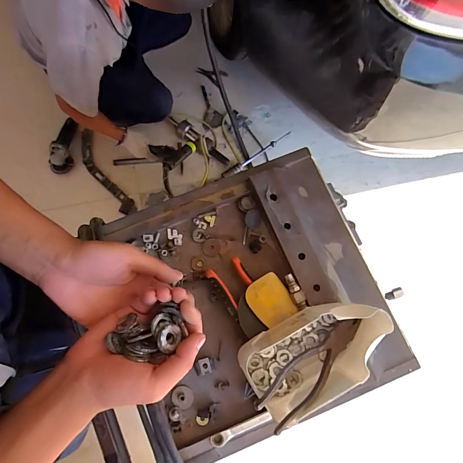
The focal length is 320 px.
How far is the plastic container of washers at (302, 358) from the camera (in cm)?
40.6
